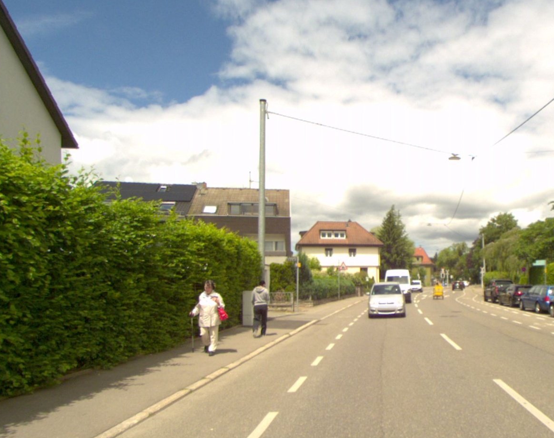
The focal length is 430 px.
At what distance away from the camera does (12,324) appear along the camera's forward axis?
6009 millimetres

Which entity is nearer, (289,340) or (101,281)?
(101,281)

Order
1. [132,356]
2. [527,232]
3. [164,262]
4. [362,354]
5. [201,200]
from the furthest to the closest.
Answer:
[201,200], [527,232], [164,262], [362,354], [132,356]

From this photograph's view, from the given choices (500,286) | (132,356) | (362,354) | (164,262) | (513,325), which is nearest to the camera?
(132,356)

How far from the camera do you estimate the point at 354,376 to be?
7298 millimetres

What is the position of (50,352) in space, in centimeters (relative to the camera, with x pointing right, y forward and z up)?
(-306, 686, -194)

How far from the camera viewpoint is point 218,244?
42.8 feet

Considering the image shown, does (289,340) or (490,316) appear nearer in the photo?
(289,340)

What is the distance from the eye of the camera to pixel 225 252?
13.0m

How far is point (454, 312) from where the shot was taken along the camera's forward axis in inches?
788

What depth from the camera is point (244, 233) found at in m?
36.7

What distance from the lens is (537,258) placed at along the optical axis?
30.9m

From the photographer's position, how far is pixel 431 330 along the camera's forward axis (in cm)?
1305

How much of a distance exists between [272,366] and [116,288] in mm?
3229

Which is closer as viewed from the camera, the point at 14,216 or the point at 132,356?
the point at 14,216

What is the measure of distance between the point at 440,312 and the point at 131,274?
53.2ft

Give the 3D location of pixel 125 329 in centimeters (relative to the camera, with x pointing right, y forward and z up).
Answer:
(-262, 862, -207)

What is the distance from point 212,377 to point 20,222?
3.83 metres

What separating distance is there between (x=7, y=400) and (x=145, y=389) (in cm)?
176

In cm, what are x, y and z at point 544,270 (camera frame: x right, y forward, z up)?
(2003, 2857, -361)

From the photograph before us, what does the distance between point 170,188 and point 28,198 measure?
36.1 metres

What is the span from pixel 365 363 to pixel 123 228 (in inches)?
207

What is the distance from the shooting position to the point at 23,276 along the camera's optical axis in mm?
6364
